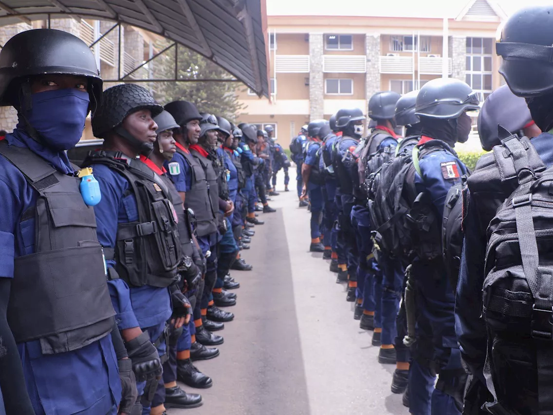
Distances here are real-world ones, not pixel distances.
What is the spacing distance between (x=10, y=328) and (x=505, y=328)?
1.68 metres

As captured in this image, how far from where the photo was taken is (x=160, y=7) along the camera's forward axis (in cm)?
564

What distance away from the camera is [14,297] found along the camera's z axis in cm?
213

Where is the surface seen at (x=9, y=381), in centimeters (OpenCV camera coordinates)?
(-91, 59, 200)

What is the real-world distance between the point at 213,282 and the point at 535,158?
505 cm

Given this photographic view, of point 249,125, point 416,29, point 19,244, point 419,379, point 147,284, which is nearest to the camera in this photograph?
point 19,244

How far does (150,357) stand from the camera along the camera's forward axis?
2.90 metres

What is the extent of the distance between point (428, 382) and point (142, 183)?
234 centimetres

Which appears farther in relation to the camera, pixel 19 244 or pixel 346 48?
pixel 346 48

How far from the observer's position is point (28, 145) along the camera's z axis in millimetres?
2370

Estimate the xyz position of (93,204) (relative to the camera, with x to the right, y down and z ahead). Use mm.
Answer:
(-780, -14, 2494)

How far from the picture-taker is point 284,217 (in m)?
17.1

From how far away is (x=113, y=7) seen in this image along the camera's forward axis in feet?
19.5

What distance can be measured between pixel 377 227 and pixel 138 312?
7.11ft

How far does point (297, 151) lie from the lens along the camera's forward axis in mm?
18230

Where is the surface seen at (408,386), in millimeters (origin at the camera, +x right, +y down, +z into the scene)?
(937, 1268, 4138)

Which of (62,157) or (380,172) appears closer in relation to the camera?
(62,157)

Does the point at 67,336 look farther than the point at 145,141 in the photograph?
No

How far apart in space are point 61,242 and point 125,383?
71 cm

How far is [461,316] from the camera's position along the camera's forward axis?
2306mm

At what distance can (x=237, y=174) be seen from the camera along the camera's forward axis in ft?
28.9

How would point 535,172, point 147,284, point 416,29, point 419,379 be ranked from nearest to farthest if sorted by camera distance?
point 535,172
point 147,284
point 419,379
point 416,29

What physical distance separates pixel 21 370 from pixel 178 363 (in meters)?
3.31
